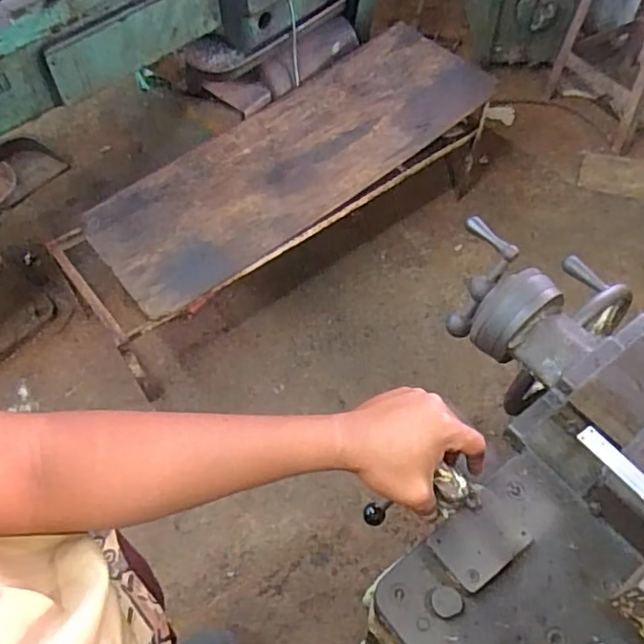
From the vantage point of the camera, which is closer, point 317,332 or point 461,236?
point 317,332

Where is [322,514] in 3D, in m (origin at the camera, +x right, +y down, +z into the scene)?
(0.001, 0.466, 1.464)

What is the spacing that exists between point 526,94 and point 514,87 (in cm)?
5.9

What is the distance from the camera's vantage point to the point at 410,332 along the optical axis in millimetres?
1776

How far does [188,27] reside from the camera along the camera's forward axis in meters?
1.760

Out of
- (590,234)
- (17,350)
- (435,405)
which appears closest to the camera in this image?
(435,405)

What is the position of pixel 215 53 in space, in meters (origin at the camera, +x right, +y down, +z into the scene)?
(-0.330, -0.833, 1.873)

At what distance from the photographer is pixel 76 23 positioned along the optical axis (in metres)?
1.429

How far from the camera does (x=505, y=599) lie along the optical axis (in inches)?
19.60

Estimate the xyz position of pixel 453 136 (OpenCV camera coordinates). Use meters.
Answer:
(0.392, -0.555, 1.805)

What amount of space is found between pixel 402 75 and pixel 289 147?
17.88 inches

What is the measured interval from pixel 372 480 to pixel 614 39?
2.571m

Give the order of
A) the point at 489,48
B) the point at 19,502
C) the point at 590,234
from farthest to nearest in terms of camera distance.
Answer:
the point at 489,48, the point at 590,234, the point at 19,502

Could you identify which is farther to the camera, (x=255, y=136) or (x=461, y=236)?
(x=461, y=236)

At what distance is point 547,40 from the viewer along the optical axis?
2360 mm

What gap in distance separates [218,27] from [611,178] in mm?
1414

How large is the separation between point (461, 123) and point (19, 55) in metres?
1.191

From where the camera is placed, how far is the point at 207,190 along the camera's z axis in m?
1.700

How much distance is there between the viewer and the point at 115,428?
1.508 feet

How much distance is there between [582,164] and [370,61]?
84.1cm

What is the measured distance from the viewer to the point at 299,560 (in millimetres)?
1403

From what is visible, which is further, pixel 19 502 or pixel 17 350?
pixel 17 350

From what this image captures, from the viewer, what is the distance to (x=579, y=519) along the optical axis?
52.7cm
